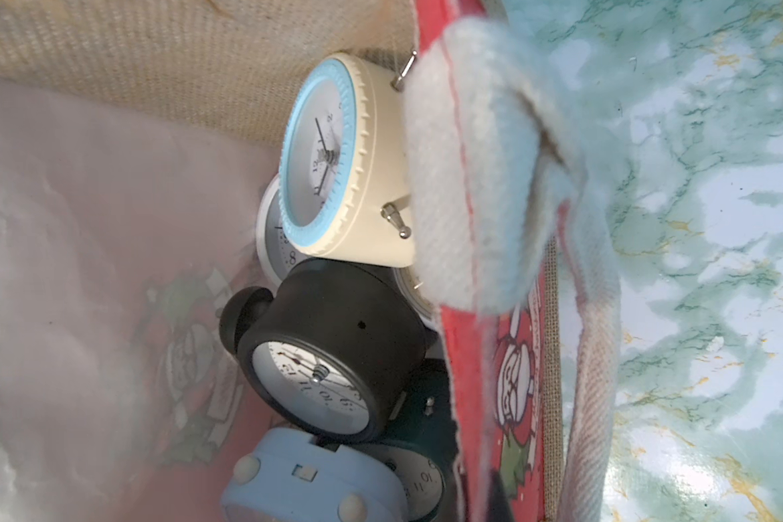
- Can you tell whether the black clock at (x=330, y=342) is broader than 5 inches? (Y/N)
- N
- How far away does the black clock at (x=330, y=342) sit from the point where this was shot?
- ~8.3 inches
